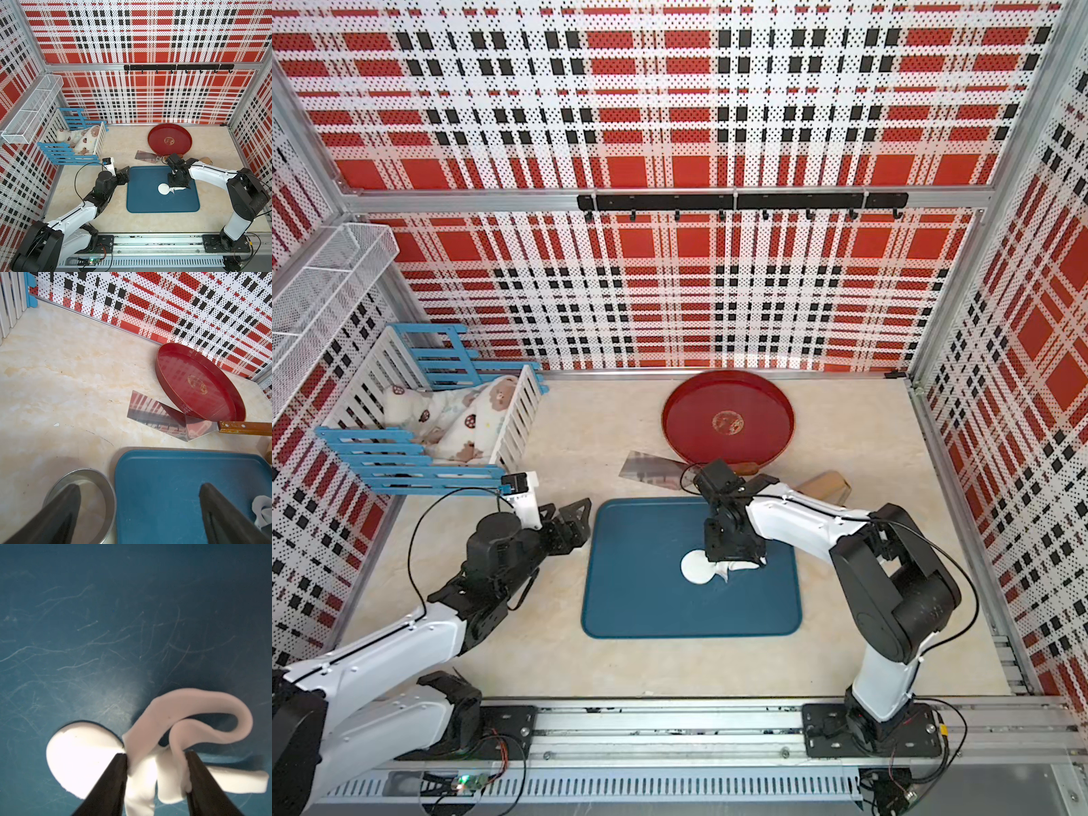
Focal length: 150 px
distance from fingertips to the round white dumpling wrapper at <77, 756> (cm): 5.9
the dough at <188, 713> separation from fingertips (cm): 3.7
